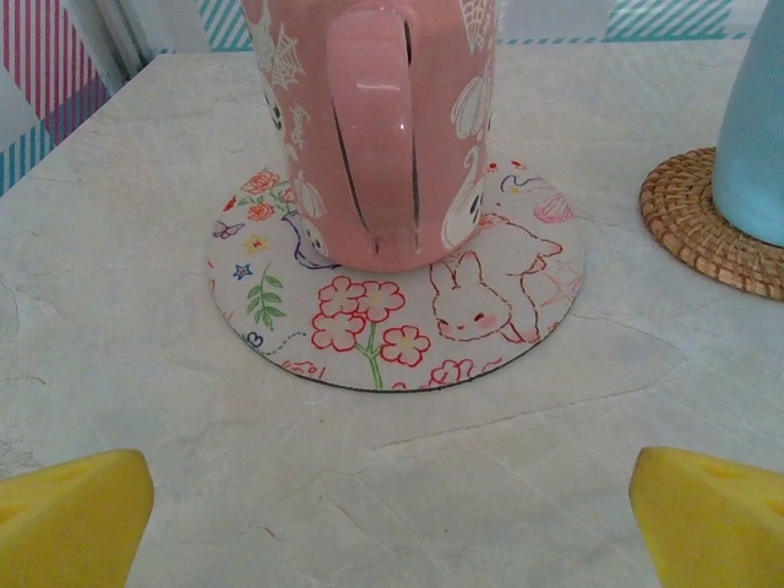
Project the fingertip-to-floral coaster @ 392,331 vector onto the approach axis: how long is it?
9.6 centimetres
Give me the side offset to the wicker coaster @ 711,227, measured from the fingertips.
14.4 centimetres right
How far does the hand have to reach forward to get level with the wicker coaster @ 711,227?
13.4 centimetres
